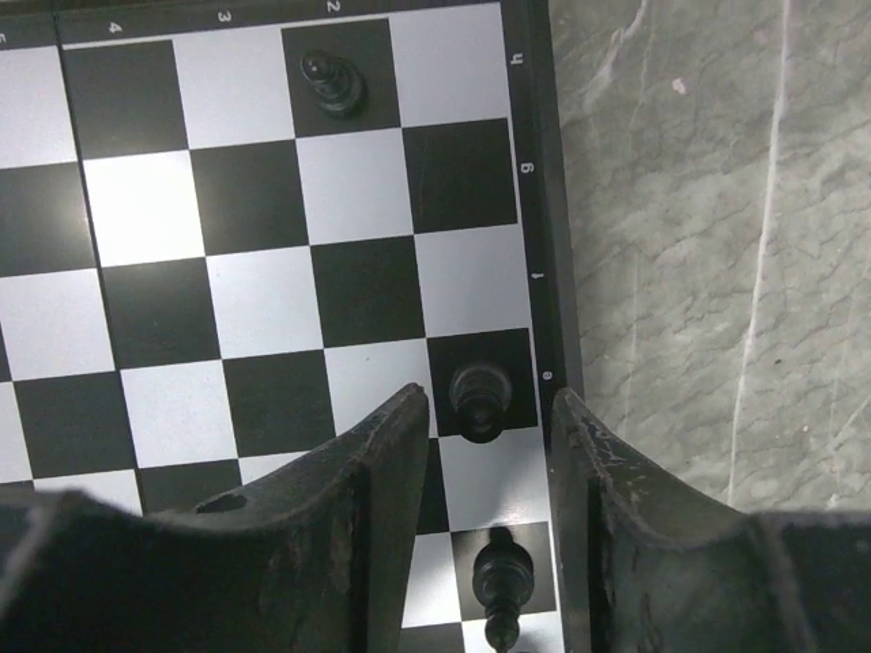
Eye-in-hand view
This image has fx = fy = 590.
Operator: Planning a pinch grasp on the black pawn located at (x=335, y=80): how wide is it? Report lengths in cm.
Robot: 1.4
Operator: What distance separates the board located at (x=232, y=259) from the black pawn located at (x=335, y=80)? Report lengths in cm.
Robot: 6.1
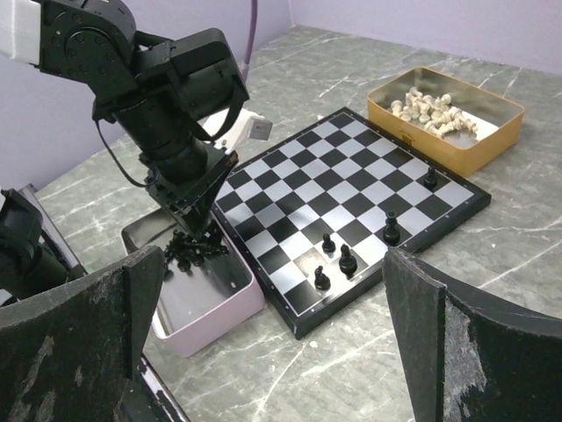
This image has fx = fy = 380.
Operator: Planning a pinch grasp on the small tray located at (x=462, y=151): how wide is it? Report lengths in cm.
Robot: 20.9
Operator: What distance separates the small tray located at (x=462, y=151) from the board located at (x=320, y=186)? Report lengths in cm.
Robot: 18.2
